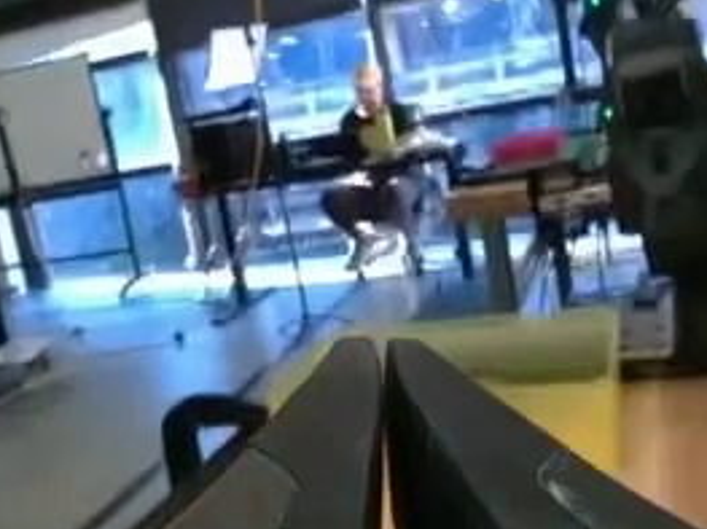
camera proximity the surface at <353, 285> vs the surface at <76, 433> = The surface at <76, 433>
greater camera distance (the surface at <79, 409>, the surface at <404, 95>) = The surface at <404, 95>
depth margin the surface at <170, 159> over the surface at <622, 519> = 490 cm
range to the surface at <356, 218> = 417 cm
